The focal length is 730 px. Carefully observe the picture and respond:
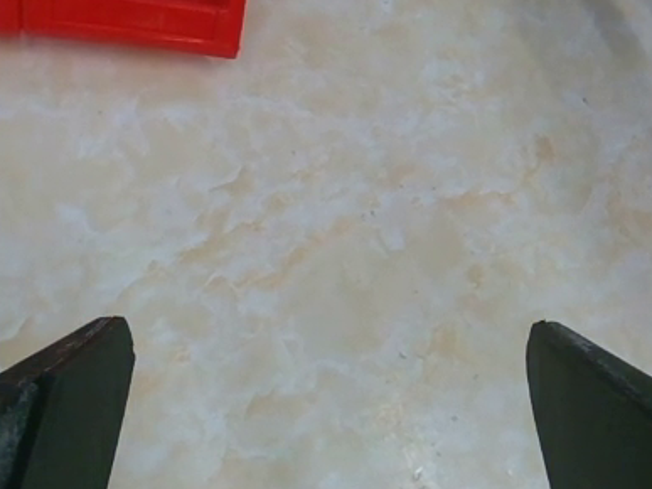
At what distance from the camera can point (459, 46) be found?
1.679 feet

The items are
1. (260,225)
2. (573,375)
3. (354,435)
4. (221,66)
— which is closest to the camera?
(573,375)

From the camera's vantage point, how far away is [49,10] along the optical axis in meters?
0.400

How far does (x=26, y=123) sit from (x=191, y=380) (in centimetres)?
17.4

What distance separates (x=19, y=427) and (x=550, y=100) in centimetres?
48.1

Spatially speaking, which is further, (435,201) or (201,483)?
(435,201)

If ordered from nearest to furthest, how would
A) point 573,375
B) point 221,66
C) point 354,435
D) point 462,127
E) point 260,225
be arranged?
point 573,375
point 354,435
point 260,225
point 221,66
point 462,127

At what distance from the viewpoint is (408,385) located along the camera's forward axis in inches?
16.42

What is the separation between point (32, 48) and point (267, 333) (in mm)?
219

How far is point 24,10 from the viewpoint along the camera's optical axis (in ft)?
1.307

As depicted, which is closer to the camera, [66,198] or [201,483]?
[201,483]

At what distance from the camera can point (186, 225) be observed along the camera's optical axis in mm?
416

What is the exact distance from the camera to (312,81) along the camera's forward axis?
47.1 cm

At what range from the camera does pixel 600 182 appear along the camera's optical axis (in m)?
0.502

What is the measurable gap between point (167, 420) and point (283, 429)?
0.202 feet

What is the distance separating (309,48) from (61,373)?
0.399 meters

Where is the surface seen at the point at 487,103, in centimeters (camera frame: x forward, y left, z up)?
(50.1, -11.1, 9.7)

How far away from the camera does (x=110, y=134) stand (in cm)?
42.3

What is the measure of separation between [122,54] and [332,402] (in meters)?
0.243

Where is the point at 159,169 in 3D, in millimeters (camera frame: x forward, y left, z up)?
(424, 97, 44)

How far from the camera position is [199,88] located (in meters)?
0.449

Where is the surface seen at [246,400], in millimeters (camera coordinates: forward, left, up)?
(391, 43, -84)

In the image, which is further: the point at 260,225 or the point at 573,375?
the point at 260,225
